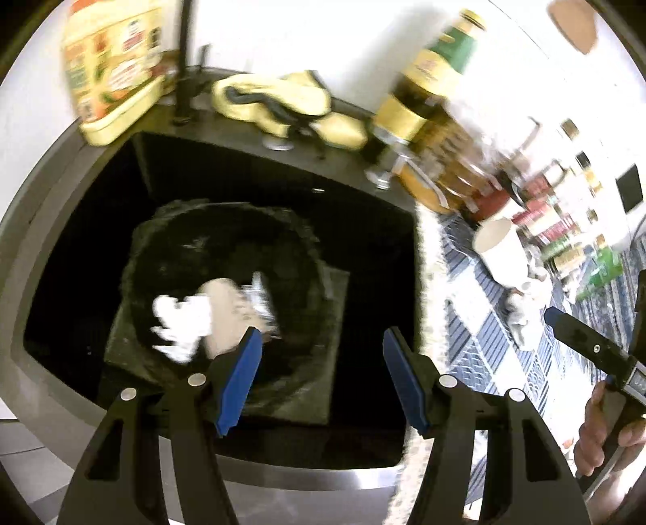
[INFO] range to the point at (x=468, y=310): 27.8 cm
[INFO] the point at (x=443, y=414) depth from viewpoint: 6.3 cm
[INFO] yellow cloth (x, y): (x=283, y=105)
